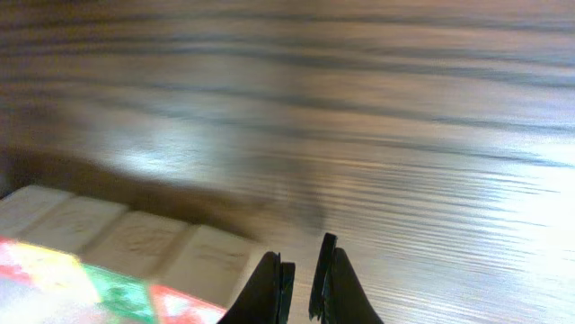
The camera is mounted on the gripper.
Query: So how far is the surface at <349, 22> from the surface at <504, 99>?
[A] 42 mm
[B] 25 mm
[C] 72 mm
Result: [A] 42 mm
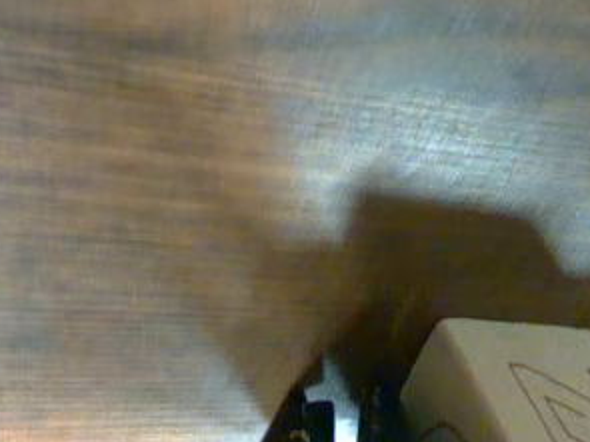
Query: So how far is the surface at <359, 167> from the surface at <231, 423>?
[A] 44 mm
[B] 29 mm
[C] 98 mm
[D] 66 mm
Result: [A] 44 mm
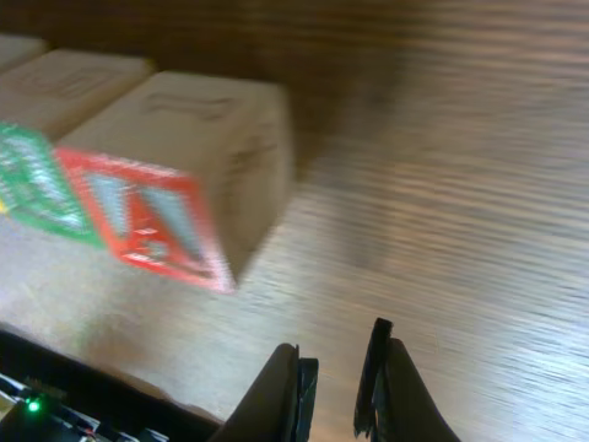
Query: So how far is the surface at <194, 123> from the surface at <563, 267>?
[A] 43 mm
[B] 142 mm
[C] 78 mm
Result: [C] 78 mm
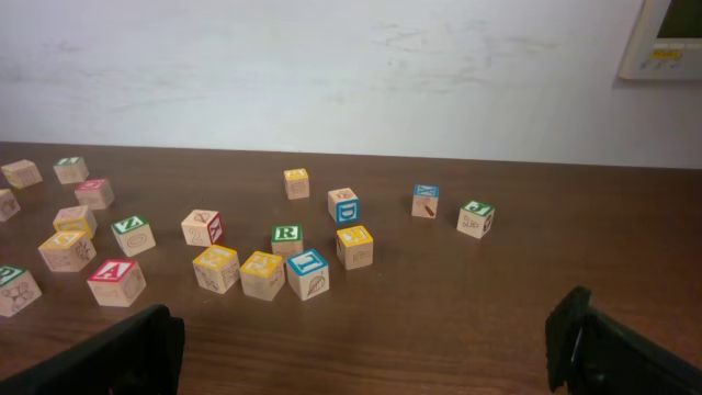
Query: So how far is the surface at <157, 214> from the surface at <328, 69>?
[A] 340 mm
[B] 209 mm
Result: [A] 340 mm
